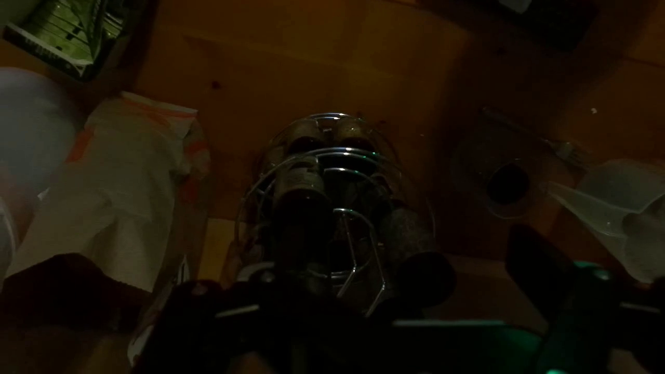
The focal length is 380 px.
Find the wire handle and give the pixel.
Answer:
(345,210)

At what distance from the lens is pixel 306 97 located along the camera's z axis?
0.47 meters

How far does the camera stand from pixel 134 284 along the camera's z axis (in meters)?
0.23

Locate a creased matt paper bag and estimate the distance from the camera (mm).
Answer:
[111, 187], 267 mm

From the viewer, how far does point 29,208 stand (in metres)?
0.32

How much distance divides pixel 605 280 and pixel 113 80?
0.49 meters

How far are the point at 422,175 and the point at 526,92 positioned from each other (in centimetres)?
16.3

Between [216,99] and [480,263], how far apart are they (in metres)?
0.45

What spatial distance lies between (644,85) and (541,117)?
5.18 inches

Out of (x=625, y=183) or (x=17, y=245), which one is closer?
(x=17, y=245)

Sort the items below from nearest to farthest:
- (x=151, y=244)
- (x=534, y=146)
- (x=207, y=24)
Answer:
(x=151, y=244), (x=207, y=24), (x=534, y=146)

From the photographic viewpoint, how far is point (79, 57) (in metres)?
0.36

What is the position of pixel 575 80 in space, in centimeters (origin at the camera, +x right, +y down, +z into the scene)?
(30.0, -13.6, 47.5)

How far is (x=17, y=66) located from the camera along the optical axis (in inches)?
16.64

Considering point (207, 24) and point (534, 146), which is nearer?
point (207, 24)

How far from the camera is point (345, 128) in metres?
0.42

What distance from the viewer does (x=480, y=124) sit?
49.2cm

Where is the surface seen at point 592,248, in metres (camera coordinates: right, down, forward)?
(0.410, 0.094, 0.608)

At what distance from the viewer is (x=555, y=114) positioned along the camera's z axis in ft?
1.62
